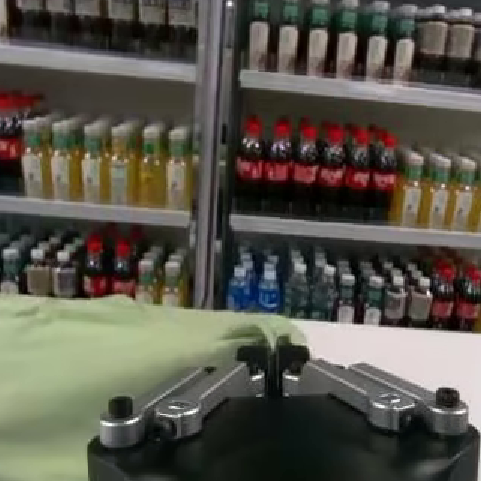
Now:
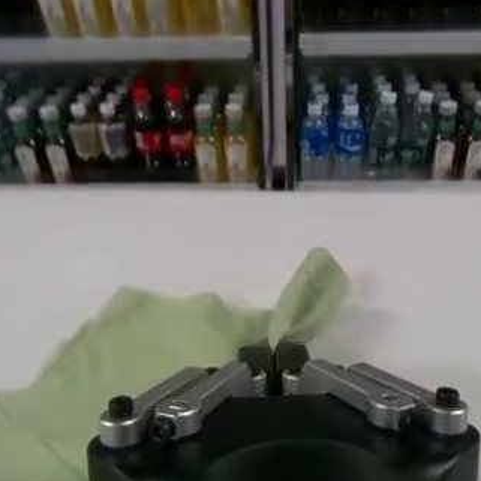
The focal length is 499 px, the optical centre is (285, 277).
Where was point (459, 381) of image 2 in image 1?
hidden
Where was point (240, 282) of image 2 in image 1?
[134, 353]
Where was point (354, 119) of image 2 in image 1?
[272, 282]
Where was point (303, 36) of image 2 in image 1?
[233, 216]
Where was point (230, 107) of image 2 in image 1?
[169, 264]
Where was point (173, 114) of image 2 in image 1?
[120, 265]
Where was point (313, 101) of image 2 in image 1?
[239, 265]
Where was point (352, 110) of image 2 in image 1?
[271, 275]
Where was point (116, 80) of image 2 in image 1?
[75, 233]
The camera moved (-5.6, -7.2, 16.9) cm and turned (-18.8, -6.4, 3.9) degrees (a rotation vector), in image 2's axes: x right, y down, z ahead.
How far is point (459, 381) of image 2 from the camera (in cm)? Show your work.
Match in image 1: hidden, so can't triangulate
Estimated depth ≈ 20.7 cm
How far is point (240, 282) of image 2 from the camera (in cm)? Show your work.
Match in image 1: (134, 353)
Lens distortion: small
With the camera's turn undone = (134, 353) rotated by (18.8, 6.4, -3.9) degrees = (193, 196)
Parallax in y = 196 - 282 = -86 px
Pixels from centre = 196 - 277 = -81 px
Depth = (focal length · move down - pixels from centre · move ahead) / parallax = (499 · (-7.2) - (-81) · 16.9) / (-86) = (-3592.8 - (-1368.9)) / (-86) = -2223.9 / (-86) = 25.9 cm
